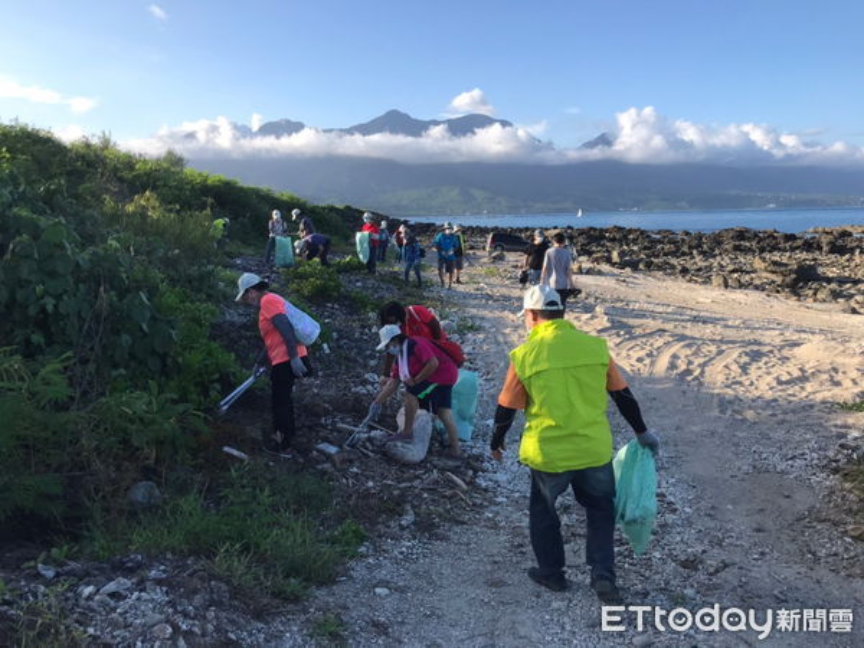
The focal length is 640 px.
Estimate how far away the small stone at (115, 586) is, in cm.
328.9
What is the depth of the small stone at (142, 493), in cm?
441.0
